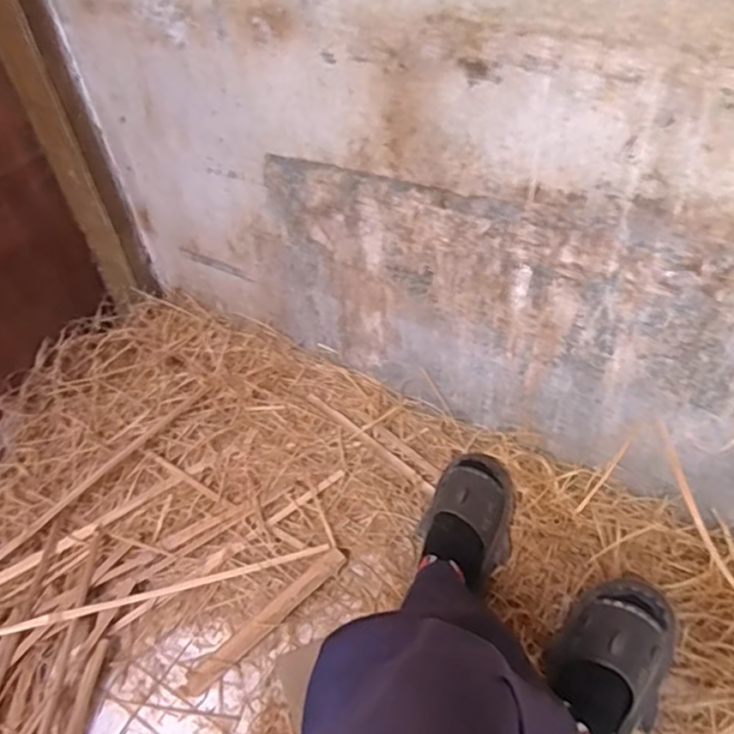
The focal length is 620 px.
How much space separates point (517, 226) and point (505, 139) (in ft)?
0.375

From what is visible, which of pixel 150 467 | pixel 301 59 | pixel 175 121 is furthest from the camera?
pixel 150 467

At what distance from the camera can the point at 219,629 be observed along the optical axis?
40.49 inches

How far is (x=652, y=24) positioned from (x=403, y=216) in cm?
39.3

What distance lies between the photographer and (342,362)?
1188 mm

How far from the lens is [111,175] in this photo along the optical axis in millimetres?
1157

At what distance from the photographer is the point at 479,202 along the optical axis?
0.809m

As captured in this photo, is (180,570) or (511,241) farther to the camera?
(180,570)

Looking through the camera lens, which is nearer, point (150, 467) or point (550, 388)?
point (550, 388)

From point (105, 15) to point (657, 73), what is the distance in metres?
0.776

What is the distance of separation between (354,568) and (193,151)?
0.745m

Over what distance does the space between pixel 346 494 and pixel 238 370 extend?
0.323 metres

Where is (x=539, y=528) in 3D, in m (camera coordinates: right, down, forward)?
(0.279, 0.261, 1.009)

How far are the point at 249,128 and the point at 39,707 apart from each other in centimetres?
92.2

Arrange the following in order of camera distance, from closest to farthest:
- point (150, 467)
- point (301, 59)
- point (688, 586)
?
point (301, 59)
point (688, 586)
point (150, 467)

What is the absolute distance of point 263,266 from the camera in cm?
113.0

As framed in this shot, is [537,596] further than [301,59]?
Yes

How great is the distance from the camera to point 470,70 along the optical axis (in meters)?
0.707

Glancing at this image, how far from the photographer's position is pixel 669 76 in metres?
0.604

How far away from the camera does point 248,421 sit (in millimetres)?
1226

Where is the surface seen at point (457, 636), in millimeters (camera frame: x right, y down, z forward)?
(73, 217, 503)

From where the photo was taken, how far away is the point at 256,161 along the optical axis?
968mm

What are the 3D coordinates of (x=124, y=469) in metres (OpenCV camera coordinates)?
(-0.461, 0.195, 1.189)
